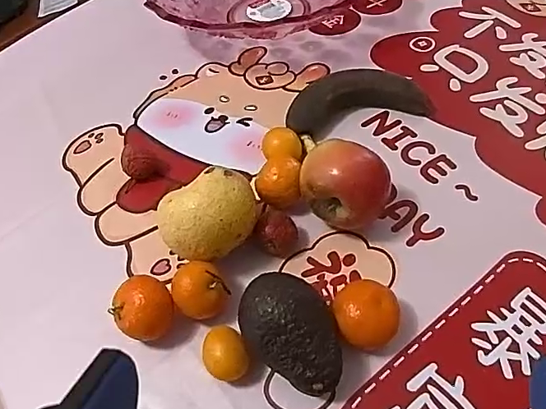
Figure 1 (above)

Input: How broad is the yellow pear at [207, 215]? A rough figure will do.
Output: around 3 inches
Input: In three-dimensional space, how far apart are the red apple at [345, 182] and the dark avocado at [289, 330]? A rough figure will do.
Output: around 4 inches
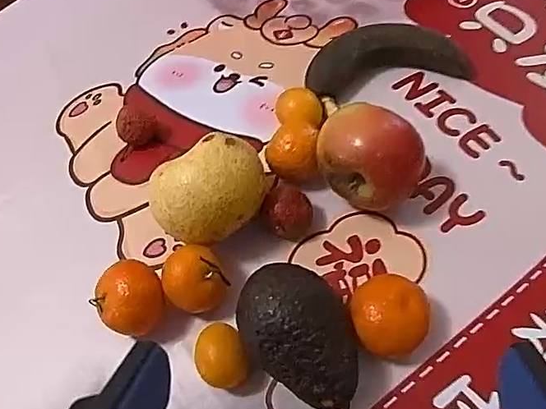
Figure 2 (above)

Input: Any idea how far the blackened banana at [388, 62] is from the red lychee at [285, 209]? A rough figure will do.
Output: around 6 inches
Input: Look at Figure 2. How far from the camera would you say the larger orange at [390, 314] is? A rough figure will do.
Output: around 10 inches
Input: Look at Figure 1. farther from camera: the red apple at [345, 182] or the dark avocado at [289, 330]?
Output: the red apple
